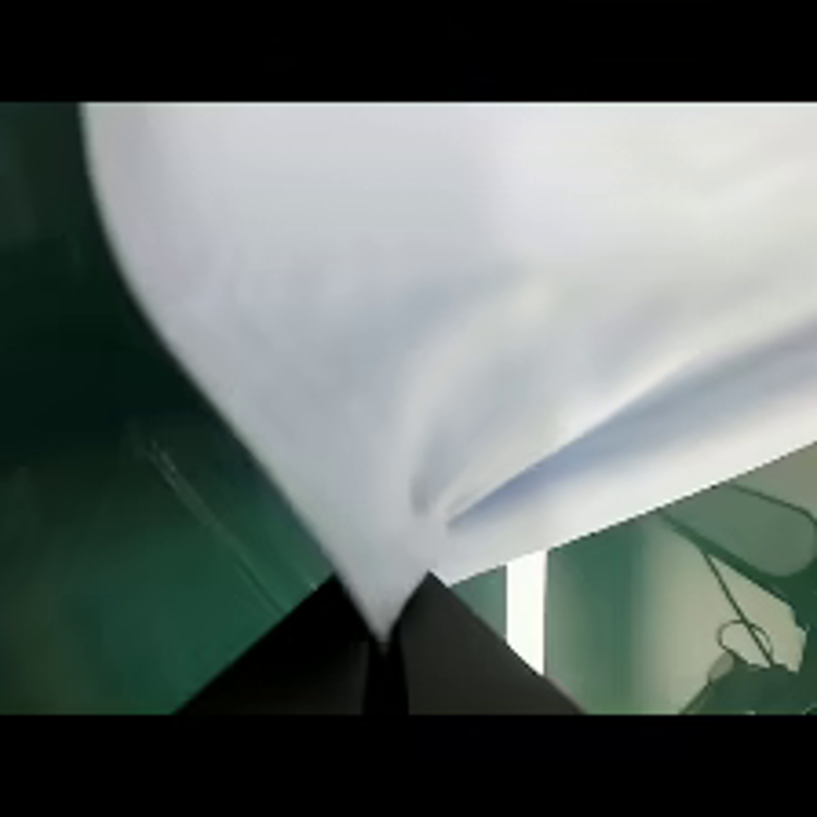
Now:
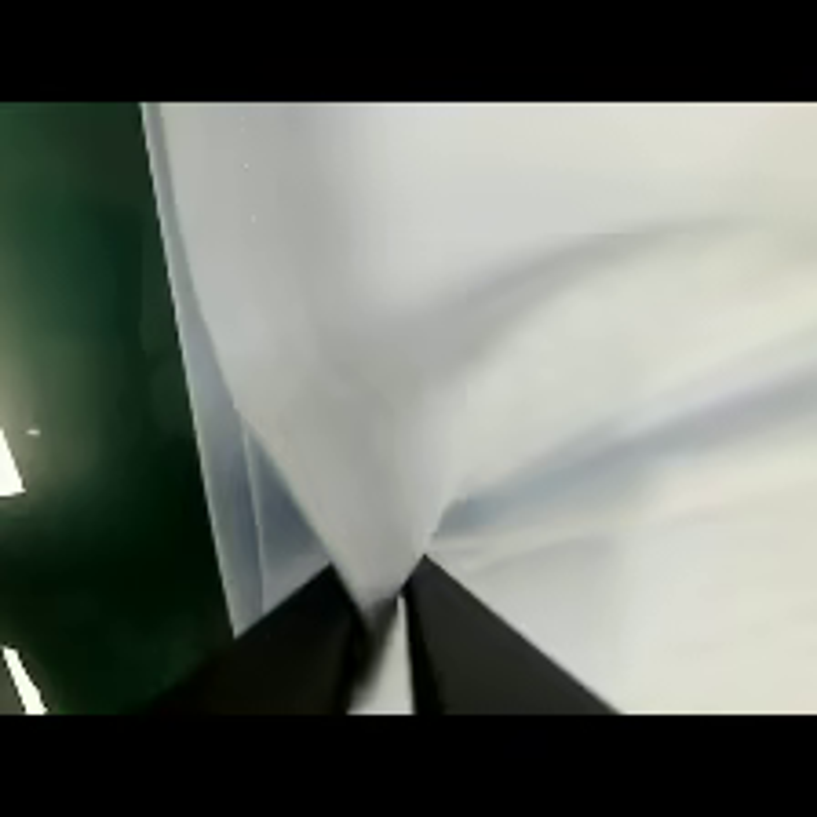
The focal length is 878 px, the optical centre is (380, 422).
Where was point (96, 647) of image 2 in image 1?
out of view
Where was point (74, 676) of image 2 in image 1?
out of view
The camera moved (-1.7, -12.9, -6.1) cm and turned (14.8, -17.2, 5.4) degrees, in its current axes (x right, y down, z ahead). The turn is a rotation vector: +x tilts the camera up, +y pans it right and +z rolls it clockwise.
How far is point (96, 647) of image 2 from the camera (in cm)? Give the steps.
Match in image 1: out of view, so can't triangulate
Estimated depth: about 18.7 cm
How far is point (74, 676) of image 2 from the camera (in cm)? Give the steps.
Match in image 1: out of view, so can't triangulate
Estimated depth: about 18.7 cm
